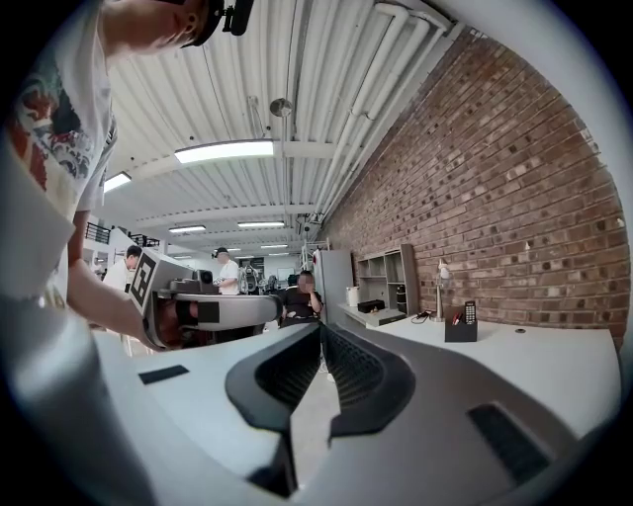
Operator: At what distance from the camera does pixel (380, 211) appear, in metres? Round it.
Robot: 1.64m or so.
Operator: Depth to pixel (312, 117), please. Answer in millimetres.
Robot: About 1426mm from the camera.
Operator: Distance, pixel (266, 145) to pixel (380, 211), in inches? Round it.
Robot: Best guess: 58in.
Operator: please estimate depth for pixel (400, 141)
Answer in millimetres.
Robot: Estimated at 1146mm.
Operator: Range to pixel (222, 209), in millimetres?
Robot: 3274mm from the camera.
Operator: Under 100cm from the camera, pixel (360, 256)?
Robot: no
